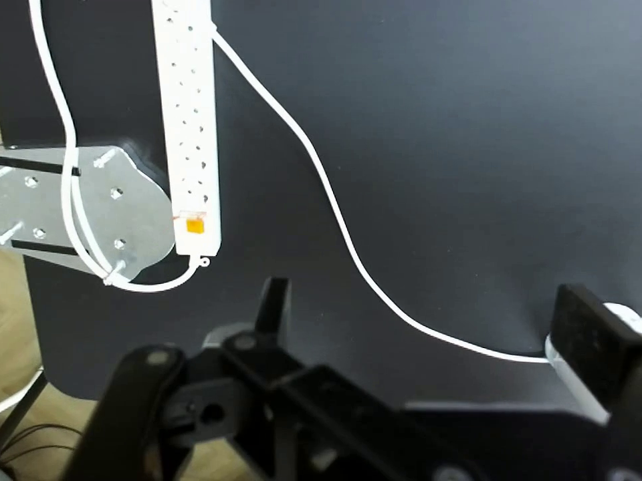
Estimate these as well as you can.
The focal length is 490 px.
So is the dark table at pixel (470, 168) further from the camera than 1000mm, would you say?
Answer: no
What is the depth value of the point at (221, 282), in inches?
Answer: about 26.8in
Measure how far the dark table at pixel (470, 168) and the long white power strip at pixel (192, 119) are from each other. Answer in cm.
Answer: about 33.1cm
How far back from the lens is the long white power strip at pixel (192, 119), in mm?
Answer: about 556mm
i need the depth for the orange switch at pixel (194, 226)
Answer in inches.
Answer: about 23.6in
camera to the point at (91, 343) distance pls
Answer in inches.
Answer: about 29.0in
